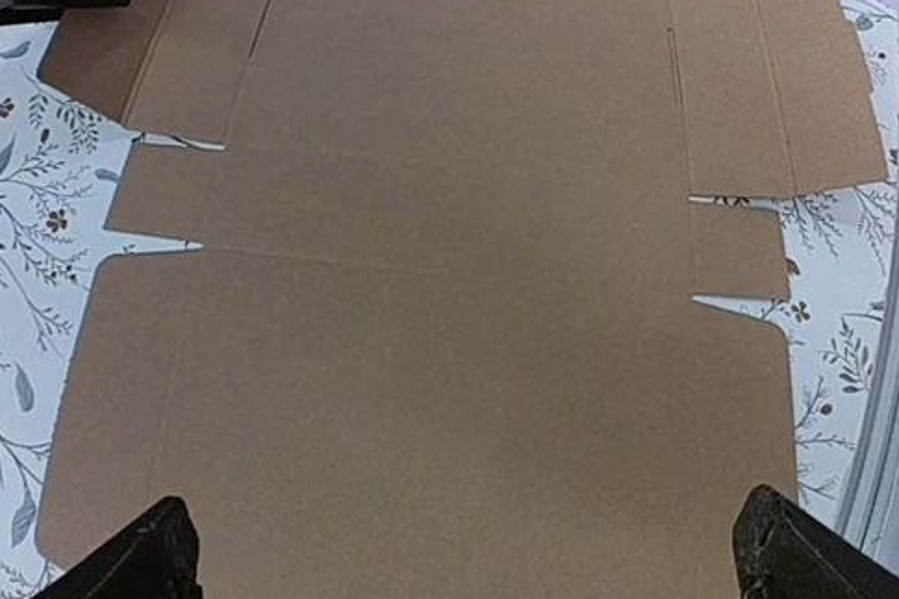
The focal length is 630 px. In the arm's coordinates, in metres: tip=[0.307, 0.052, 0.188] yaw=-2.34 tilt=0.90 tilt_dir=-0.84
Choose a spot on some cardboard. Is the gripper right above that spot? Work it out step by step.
Cardboard: at (449, 418)
Going straight down, the gripper lands at: (434, 519)
Error right in the picture ≈ 0.009 m
Error up in the picture ≈ 0.046 m
Picture right, in the arm's axes = (cos(yaw), sin(yaw)) = (cos(-2.34), sin(-2.34)) = (-0.696, -0.718)
Picture up, in the arm's axes = (-sin(yaw), cos(yaw)) = (0.718, -0.696)
Move = error right × picture right + error up × picture up = 0.009 × (-0.696, -0.718) + 0.046 × (0.718, -0.696) = (0.027, -0.038) m
New position = tip + move = (0.307, 0.052) + (0.027, -0.038) = (0.334, 0.014) m
Distance to move = √(0.027² + (-0.038)²) = 0.047 m
Lined up (within 0.02 m)? 0.047 ≥ 0.02, so no
